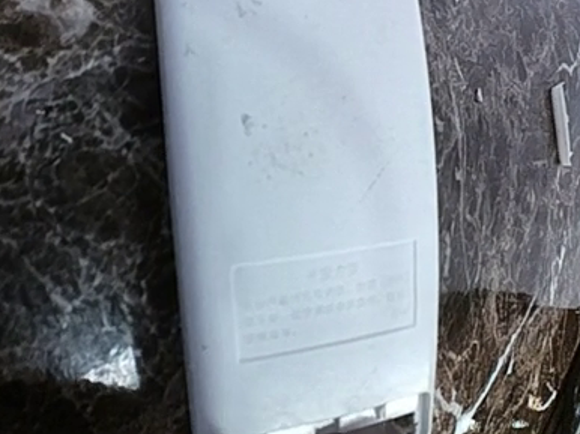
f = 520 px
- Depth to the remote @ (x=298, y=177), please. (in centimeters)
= 9.1
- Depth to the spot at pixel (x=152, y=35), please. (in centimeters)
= 9.3
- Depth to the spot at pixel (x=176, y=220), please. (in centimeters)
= 8.7
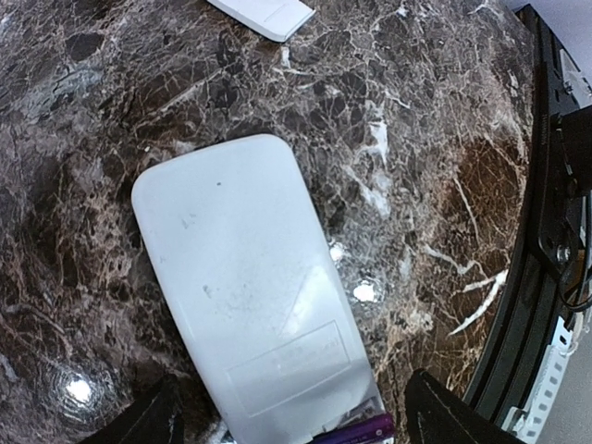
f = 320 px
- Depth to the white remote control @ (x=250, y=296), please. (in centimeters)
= 9.1
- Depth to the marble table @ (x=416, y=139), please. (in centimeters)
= 14.0
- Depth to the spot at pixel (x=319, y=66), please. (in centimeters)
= 12.9
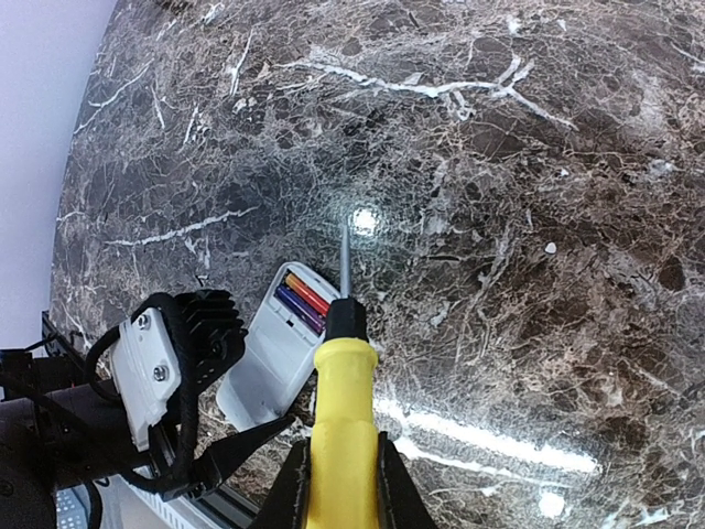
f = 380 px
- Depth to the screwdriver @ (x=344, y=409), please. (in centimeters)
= 9.0
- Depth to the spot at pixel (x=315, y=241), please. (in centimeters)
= 24.8
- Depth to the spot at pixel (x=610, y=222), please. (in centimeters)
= 15.7
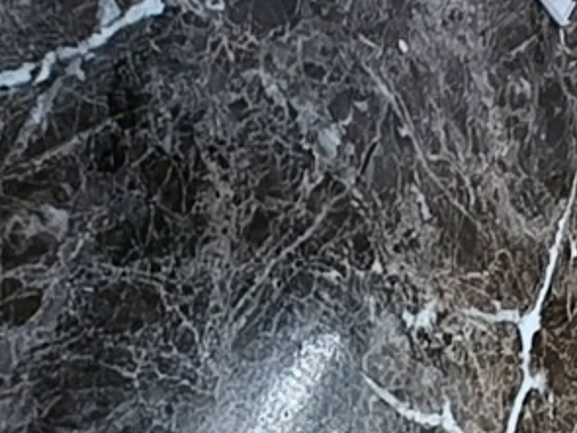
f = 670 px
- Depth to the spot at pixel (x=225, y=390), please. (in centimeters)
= 21.5
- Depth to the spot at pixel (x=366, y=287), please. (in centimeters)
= 25.2
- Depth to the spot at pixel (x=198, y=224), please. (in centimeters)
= 22.1
